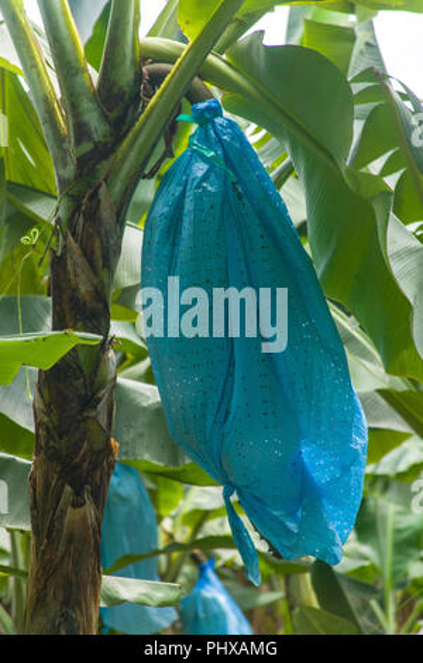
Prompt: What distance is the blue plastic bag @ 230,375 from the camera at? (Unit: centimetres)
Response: 254.7 cm.

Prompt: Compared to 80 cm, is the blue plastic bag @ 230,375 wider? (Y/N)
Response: N.

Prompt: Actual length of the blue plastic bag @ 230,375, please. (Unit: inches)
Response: 41.3 in.

